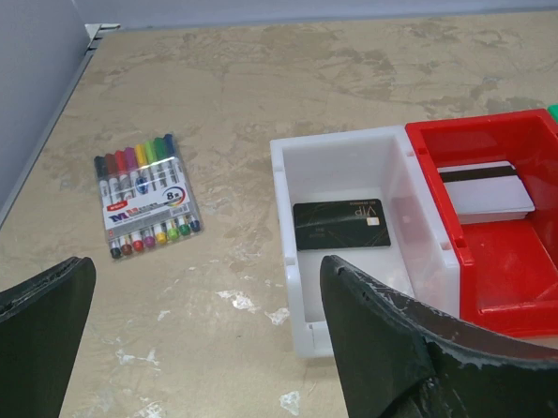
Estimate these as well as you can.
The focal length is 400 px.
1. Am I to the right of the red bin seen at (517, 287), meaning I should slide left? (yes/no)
no
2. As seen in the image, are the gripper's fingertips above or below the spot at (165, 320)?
above
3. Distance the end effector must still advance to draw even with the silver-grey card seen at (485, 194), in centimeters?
16.8 centimeters
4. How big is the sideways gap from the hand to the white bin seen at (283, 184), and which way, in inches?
2.2 inches right
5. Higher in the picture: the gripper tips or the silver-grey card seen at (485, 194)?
the silver-grey card seen at (485, 194)
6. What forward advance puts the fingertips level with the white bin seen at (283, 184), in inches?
6.1 inches
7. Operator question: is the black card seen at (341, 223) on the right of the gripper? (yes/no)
yes
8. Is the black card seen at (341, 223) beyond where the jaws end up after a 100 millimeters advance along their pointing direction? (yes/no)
yes
